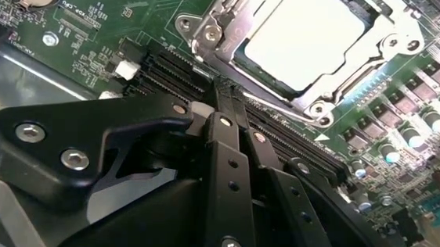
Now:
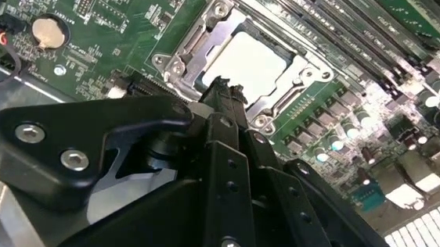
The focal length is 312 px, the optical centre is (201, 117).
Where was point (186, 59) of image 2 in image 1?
[225, 20]
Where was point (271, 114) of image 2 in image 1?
[332, 99]
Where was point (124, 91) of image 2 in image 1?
[136, 67]
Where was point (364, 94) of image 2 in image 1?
out of view
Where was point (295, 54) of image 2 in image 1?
[378, 13]
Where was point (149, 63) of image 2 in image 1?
[171, 29]
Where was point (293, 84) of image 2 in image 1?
[369, 57]
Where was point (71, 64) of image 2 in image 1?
[66, 31]
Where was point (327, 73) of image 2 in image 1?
[415, 43]
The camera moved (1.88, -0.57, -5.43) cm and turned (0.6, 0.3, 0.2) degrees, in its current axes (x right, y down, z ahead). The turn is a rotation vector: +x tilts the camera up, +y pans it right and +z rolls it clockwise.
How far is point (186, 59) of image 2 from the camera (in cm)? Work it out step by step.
In image 1: (225, 20)
Lens distortion: small
Corrected for the turn = (225, 20) rotated by (-0.6, -0.3, -0.2) degrees = (223, 24)
Disparity in x = 223 - 186 = 37 px
Pixels from centre = 223 - 201 = 22 px
Depth = (focal length * move right - pixels from centre * move ahead) / disparity = (312 * 1.88 - 22 * (-5.43)) / 37 = (586.56 - (-119.46)) / 37 = 706.02 / 37 = 19.1 cm
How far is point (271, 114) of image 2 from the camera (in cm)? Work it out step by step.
In image 1: (332, 99)
Lens distortion: small
Corrected for the turn = (332, 99) rotated by (-0.6, -0.3, -0.2) degrees = (330, 102)
Disparity in x = 330 - 271 = 59 px
Pixels from centre = 330 - 201 = 129 px
Depth = (focal length * move right - pixels from centre * move ahead) / disparity = (312 * 1.88 - 129 * (-5.43)) / 59 = (586.56 - (-700.47)) / 59 = 1287.03 / 59 = 21.8 cm
